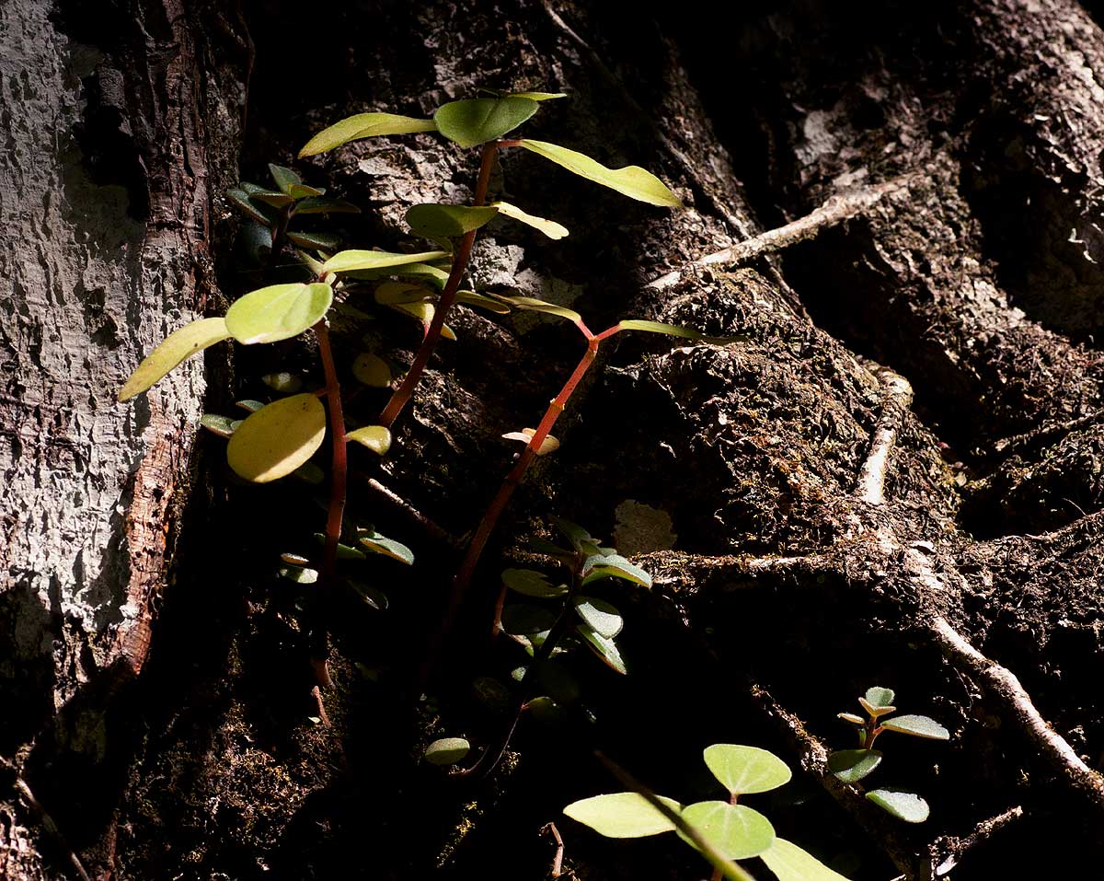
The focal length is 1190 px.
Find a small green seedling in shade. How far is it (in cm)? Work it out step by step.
Location: (873, 758)
Edges: (873, 688), (894, 816)
Size in pixels = sqrt((894 - 873)^2 + (816 - 688)^2) = 130 px
Real size ≈ 2.9 cm
Distance = focal length * real size / size in pixels = 1190 * 2.9 / 130 = 26.5 cm
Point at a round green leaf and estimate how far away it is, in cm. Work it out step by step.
Location: (608, 176)
Edges: (520, 142), (681, 202)
Size in pixels = sqrt((681 - 520)^2 + (202 - 142)^2) = 172 px
Real size ≈ 3.9 cm
Distance = focal length * real size / size in pixels = 1190 * 3.9 / 172 = 27.0 cm
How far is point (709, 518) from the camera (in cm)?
32.8
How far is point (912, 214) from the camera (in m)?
0.397
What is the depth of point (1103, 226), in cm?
38.0
